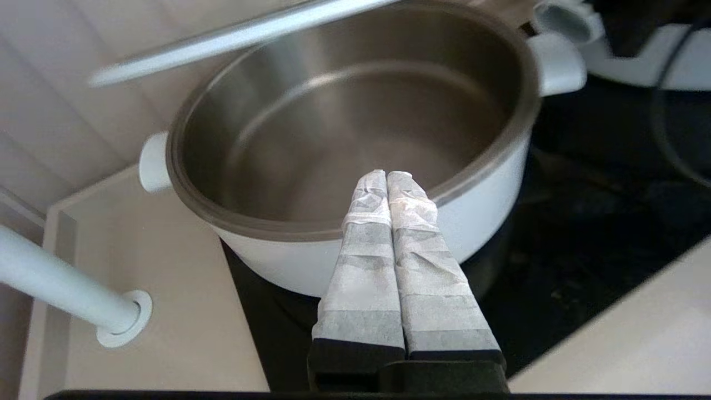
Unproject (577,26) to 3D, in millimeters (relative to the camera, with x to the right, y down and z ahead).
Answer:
(226, -181, 365)

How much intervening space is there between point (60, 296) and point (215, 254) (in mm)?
131

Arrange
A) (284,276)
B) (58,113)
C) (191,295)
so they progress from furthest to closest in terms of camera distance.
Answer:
(58,113) > (191,295) > (284,276)

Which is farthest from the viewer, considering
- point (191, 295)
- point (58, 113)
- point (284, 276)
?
point (58, 113)

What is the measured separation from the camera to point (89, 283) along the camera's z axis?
12.39 inches

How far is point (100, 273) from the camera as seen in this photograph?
40.6 cm

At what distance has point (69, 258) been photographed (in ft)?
1.392

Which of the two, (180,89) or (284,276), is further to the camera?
(180,89)

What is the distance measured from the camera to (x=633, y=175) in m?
0.364

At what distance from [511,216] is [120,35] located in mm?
481

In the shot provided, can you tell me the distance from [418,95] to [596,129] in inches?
8.07

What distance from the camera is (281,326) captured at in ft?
1.048

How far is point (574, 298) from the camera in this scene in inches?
11.71

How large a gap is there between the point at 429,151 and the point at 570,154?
153mm

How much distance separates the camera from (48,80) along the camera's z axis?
41.2 centimetres

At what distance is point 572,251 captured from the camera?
32.4cm

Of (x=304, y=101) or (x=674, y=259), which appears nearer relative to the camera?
(x=674, y=259)

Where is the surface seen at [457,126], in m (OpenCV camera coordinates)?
(0.109, -0.084, 0.389)

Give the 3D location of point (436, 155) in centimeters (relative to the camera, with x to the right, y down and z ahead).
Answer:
(8.8, -5.4, 39.5)

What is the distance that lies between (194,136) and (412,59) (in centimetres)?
25.8

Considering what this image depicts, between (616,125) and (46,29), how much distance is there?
636 millimetres

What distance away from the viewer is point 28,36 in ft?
1.265

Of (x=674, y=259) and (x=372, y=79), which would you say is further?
(x=372, y=79)
